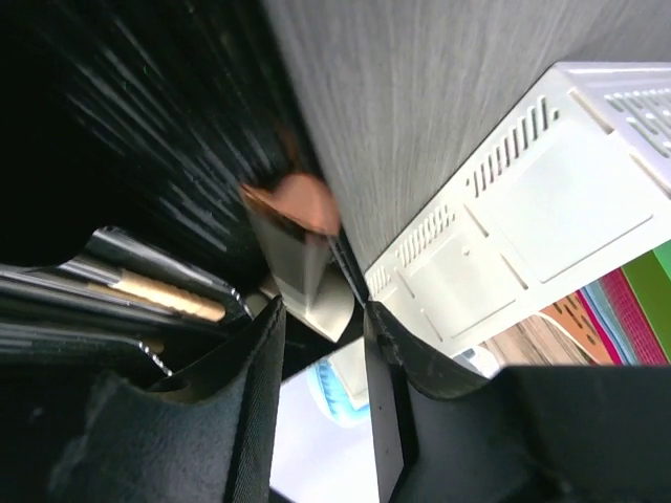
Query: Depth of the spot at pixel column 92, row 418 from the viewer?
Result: 3.3 cm
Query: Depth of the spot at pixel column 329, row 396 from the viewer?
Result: 42.3 cm
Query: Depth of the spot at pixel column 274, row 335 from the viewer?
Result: 11.2 cm
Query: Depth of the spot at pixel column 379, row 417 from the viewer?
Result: 10.2 cm
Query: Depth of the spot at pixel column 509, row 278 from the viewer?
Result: 22.7 cm
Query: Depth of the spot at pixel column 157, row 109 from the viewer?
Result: 9.1 cm
